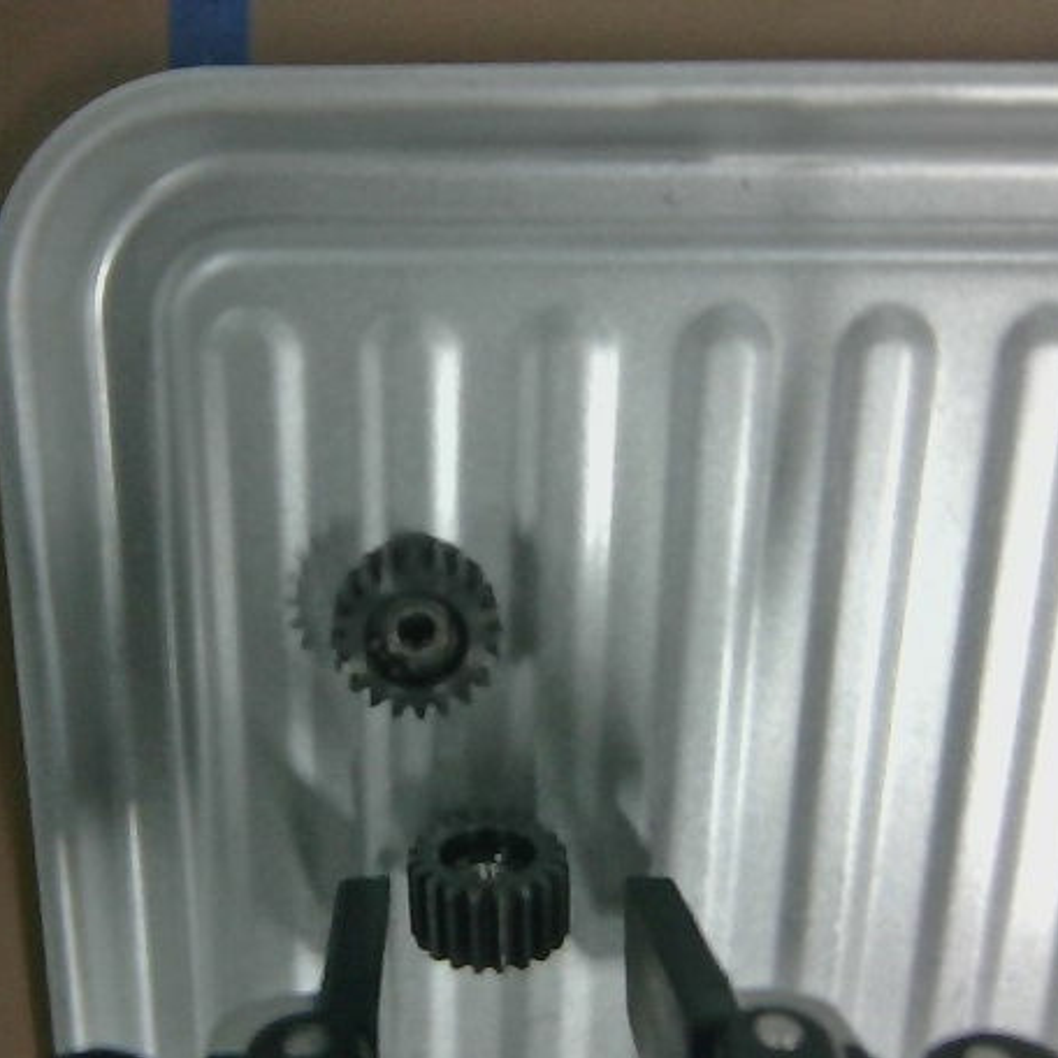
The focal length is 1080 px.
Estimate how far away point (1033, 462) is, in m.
0.140
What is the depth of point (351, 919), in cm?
14.3
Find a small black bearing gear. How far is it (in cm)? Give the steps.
Position in the image: (486, 875)
Edge pixels: (409, 893), (569, 893)
Size in pixels = 569 − 409 = 160 px
Real size ≈ 2.1 cm
Depth = focal length × real size ÷ size in pixels = 1080 × 2.1 ÷ 160 = 14.2 cm
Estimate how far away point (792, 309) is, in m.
0.136
